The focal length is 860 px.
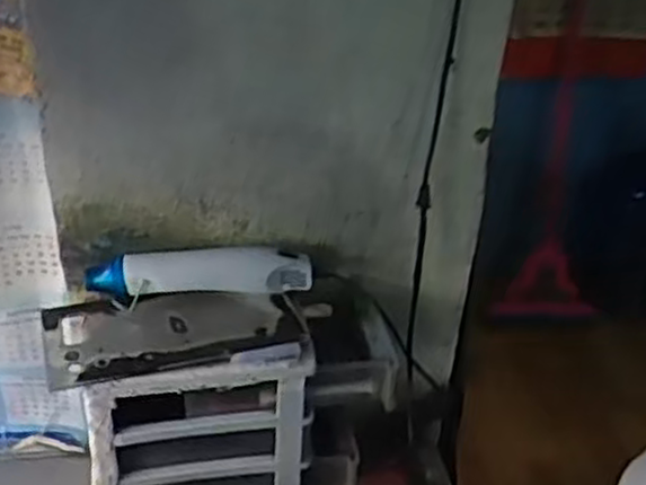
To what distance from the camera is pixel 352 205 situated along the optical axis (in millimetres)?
885

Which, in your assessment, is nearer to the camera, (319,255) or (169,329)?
(169,329)

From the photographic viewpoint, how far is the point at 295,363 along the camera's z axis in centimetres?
79.8

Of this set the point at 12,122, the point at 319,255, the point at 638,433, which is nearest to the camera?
the point at 12,122

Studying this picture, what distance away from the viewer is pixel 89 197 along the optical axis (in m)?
0.82

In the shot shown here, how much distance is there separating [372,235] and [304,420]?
0.688ft

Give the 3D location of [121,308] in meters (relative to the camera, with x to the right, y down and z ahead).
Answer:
(-0.201, 0.066, 0.845)

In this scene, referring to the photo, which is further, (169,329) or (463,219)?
(463,219)

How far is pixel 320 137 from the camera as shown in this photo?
0.85 m

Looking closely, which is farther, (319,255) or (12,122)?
(319,255)

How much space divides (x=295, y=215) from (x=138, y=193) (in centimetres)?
16.3

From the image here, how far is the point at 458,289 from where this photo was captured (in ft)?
3.24

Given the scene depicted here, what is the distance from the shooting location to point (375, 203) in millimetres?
889

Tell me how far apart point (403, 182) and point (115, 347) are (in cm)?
32.9

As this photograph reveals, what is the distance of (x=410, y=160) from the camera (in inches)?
34.07

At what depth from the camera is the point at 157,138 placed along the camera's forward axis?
2.561 ft

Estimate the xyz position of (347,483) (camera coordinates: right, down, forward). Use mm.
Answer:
(26, 250, 898)

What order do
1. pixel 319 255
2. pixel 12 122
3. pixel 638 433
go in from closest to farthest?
pixel 12 122 → pixel 319 255 → pixel 638 433

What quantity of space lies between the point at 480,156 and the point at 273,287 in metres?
0.25

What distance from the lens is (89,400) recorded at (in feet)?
2.48

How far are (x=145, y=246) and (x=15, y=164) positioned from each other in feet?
0.50

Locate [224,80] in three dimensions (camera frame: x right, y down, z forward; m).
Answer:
(-0.107, -0.177, 0.933)

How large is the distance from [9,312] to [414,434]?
1.573 ft
